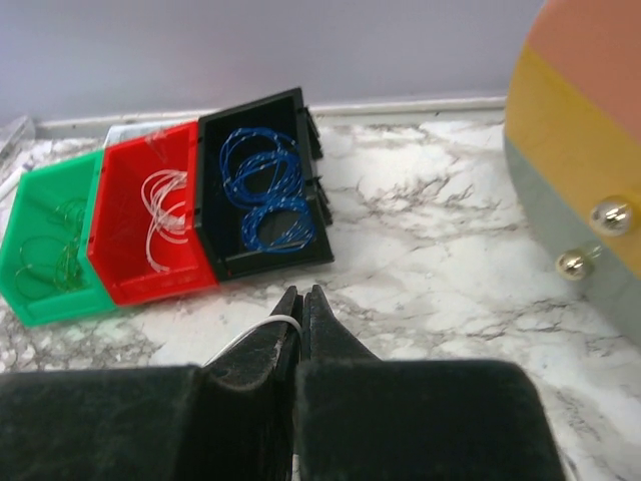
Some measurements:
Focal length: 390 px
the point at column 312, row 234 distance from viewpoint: 37 cm
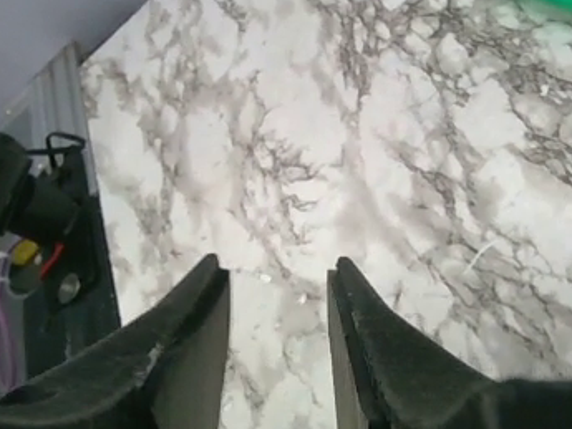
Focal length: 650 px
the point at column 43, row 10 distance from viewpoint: 83 cm
